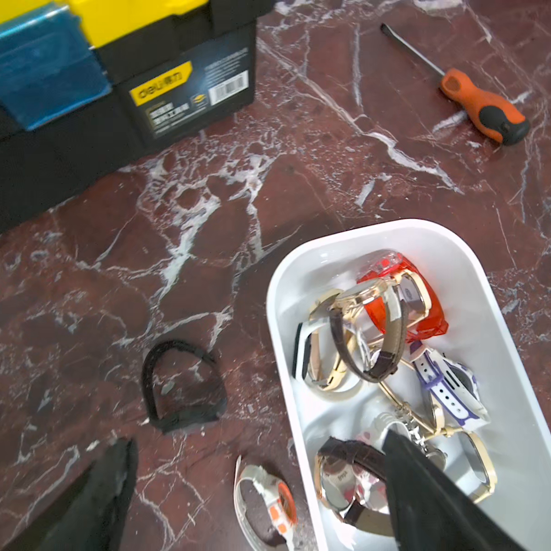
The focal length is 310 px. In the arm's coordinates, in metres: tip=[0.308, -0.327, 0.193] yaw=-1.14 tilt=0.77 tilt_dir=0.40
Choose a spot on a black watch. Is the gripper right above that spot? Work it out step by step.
Black watch: pixel (184, 386)
Going straight down, the gripper lands at: (253, 401)
Offset right in the picture ≈ -0.060 m
Offset up in the picture ≈ 0.012 m
Picture right, in the arm's axes = (cos(yaw), sin(yaw)) = (cos(-1.14), sin(-1.14)) = (0.418, -0.909)
Picture up, in the arm's axes = (-sin(yaw), cos(yaw)) = (0.909, 0.418)
Move = offset right × picture right + offset up × picture up = -0.060 × (0.418, -0.909) + 0.012 × (0.909, 0.418) = (-0.014, 0.060) m
New position = tip + move = (0.308, -0.327) + (-0.014, 0.060) = (0.294, -0.267) m
Length of the move = √((-0.014)² + 0.060²) = 0.062 m
Lined up (within 0.02 m)? 0.062 ≥ 0.02, so no
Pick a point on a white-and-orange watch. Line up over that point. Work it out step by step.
White-and-orange watch: pixel (270, 500)
Going straight down, the gripper lands at: (253, 401)
Offset right in the picture ≈ 0.012 m
Offset up in the picture ≈ -0.060 m
Picture right, in the arm's axes = (cos(yaw), sin(yaw)) = (cos(-1.14), sin(-1.14)) = (0.418, -0.909)
Picture up, in the arm's axes = (-sin(yaw), cos(yaw)) = (0.909, 0.418)
Move = offset right × picture right + offset up × picture up = 0.012 × (0.418, -0.909) + (-0.060) × (0.909, 0.418) = (-0.050, -0.036) m
New position = tip + move = (0.308, -0.327) + (-0.050, -0.036) = (0.258, -0.363) m
Length of the move = √((-0.050)² + (-0.036)²) = 0.062 m
Already lined up (within 0.02 m)? 0.062 ≥ 0.02, so no
